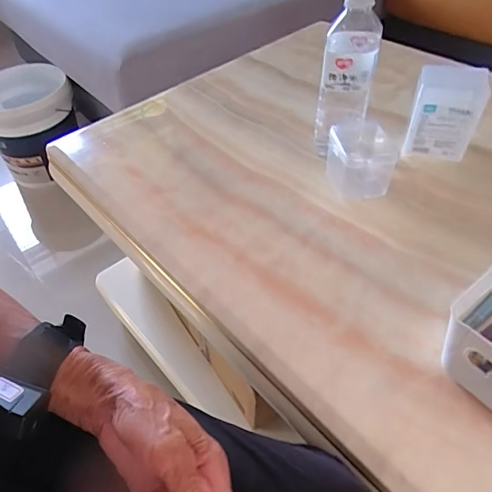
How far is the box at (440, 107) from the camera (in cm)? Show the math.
Edge pixels: (459, 65), (437, 159)
Real size ≈ 12.6 cm
Size in pixels = √((459 − 437)² + (159 − 65)²) = 97 px
Focal length ≈ 450 px
Distance = focal length × real size ÷ size in pixels = 450 × 12.6 ÷ 97 = 58.5 cm
